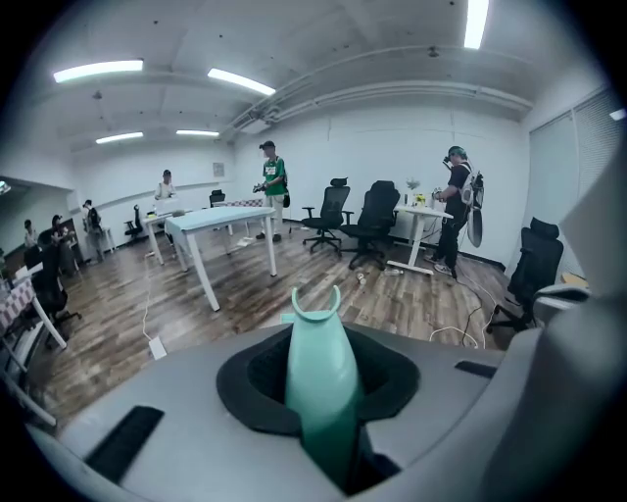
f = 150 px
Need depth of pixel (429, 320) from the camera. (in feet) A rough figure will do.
3
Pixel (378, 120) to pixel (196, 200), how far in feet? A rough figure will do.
19
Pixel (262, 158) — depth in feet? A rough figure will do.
13
